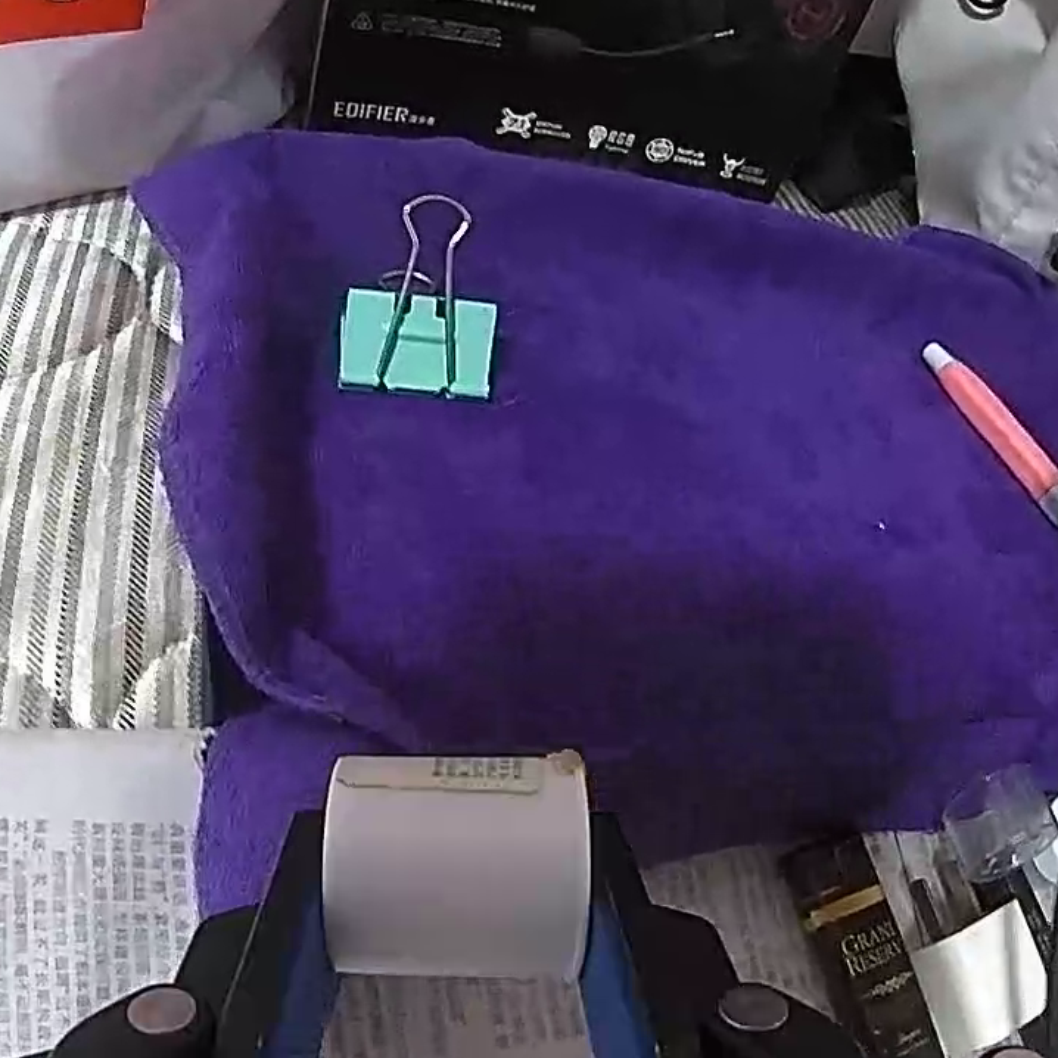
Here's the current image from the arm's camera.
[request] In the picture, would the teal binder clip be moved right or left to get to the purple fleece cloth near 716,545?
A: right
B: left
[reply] A
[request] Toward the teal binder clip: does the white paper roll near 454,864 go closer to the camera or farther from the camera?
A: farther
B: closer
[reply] A
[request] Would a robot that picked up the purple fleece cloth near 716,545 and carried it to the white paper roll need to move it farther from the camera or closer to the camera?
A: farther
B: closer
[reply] B
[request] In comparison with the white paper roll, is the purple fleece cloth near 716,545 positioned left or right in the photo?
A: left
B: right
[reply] B
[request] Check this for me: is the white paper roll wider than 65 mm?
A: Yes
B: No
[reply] B
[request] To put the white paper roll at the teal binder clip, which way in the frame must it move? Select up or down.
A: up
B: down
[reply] A
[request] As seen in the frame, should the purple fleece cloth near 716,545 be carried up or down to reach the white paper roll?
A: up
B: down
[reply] B
